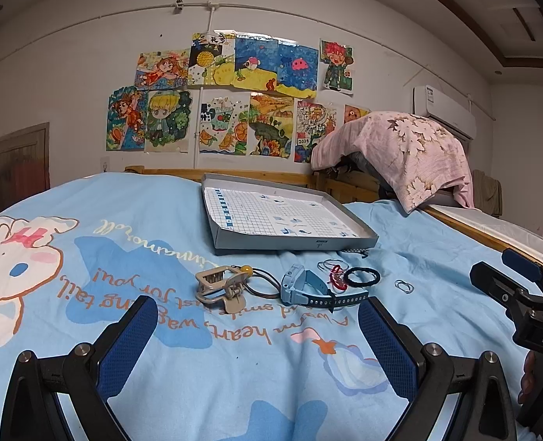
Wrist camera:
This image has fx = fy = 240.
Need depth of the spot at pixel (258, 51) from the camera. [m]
1.143
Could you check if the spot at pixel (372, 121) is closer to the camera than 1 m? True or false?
true
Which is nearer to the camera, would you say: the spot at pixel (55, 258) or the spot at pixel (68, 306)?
spot at pixel (68, 306)
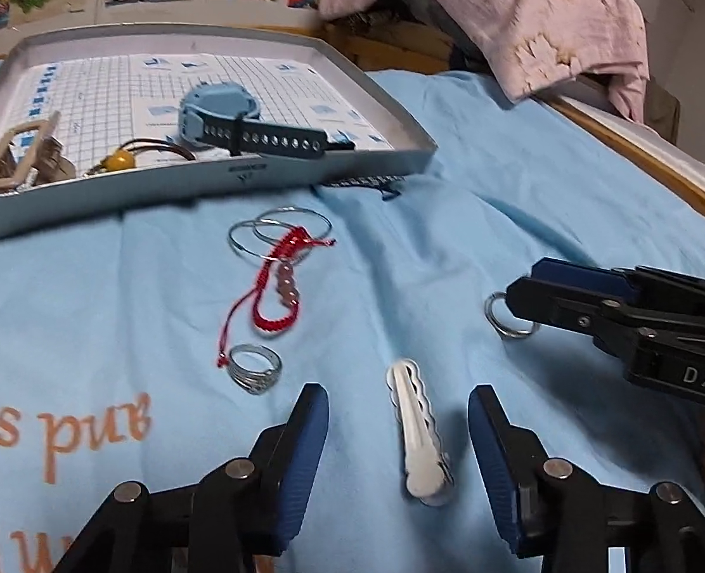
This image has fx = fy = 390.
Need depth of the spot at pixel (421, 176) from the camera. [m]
0.294
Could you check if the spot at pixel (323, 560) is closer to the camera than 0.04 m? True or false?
false
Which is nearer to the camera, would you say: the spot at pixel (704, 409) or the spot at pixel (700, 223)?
spot at pixel (704, 409)
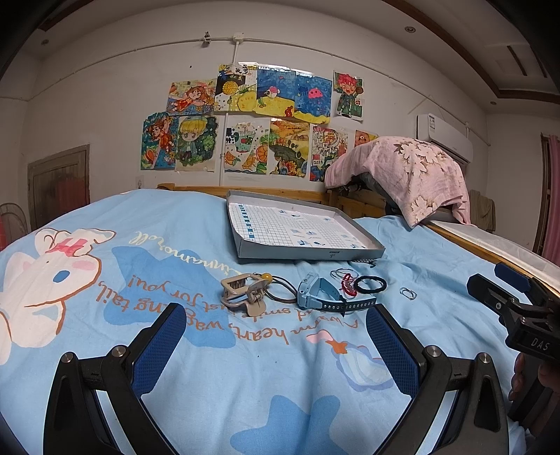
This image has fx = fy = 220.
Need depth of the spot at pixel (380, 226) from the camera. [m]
0.625
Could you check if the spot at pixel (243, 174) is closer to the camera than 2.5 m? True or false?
true
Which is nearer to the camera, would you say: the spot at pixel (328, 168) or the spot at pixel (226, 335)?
spot at pixel (226, 335)
